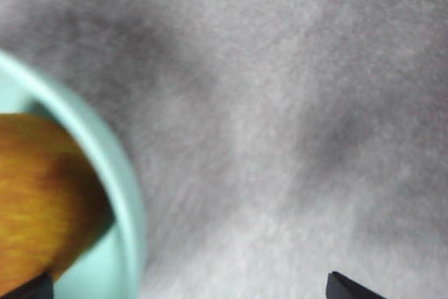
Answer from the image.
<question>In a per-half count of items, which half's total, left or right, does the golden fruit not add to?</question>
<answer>right</answer>
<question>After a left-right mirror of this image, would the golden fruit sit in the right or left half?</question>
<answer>right</answer>
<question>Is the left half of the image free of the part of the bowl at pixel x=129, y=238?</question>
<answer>no</answer>
